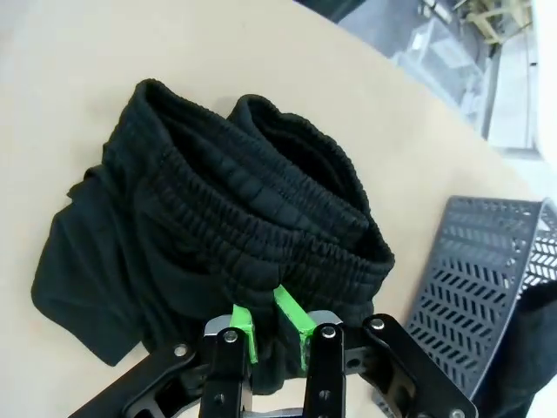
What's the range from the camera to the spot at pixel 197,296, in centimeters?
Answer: 15.4cm
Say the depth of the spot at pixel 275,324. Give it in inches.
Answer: 5.2in
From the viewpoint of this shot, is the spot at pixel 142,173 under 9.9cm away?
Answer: no
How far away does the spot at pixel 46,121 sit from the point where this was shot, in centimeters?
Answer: 18.1cm
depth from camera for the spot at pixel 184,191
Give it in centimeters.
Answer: 13.0cm
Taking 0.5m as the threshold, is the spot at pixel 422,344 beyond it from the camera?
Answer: no
